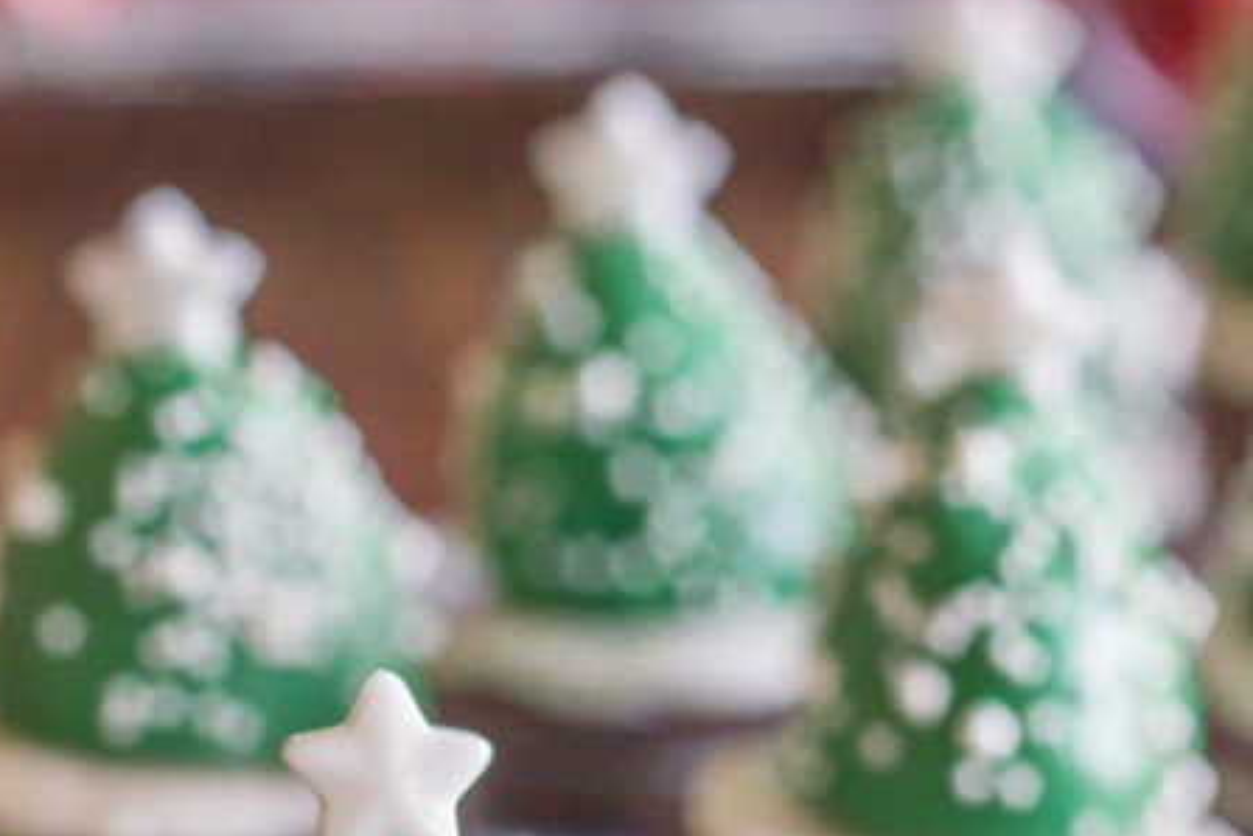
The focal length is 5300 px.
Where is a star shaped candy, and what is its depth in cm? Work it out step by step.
Location: (388, 775)
Edges: (287, 761), (475, 781)
Size in the image = √((475 - 287)² + (781 - 761)²) = 189 px
Physical size ≈ 1.2 cm
Distance = focal length × physical size / size in the image = 5300 × 1.2 / 189 = 33.7 cm
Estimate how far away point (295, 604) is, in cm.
43.9
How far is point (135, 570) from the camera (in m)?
0.437
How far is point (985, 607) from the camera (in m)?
0.414
